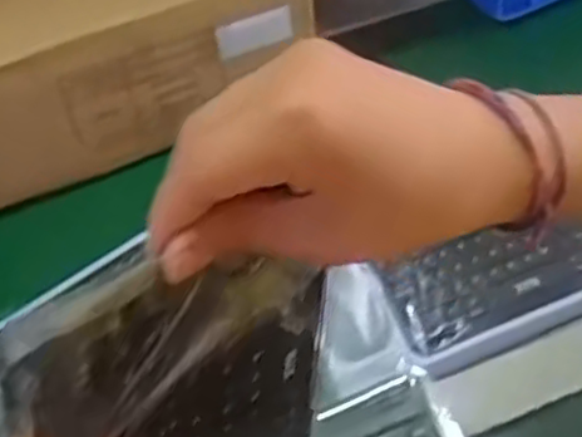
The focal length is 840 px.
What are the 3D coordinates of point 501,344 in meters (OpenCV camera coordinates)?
(0.174, 0.103, 0.692)

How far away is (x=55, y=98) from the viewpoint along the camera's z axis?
2.466 ft

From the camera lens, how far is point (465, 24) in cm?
94.2

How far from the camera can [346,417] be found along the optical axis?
0.579m

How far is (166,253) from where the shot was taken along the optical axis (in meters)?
0.277

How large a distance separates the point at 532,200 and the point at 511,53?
76.3 centimetres

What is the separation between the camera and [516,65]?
1008 millimetres

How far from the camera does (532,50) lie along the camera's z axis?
98.8 centimetres

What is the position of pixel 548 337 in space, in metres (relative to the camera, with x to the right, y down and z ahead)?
(0.214, 0.097, 0.689)

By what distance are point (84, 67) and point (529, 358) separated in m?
0.453

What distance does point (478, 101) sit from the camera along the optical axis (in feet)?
0.926

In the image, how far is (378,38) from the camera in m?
0.988

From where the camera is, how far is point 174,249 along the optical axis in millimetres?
277

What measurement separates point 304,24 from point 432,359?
325 millimetres

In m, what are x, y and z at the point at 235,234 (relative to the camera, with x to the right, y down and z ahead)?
(-0.018, 0.005, 0.277)

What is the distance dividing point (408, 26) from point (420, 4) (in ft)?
0.212
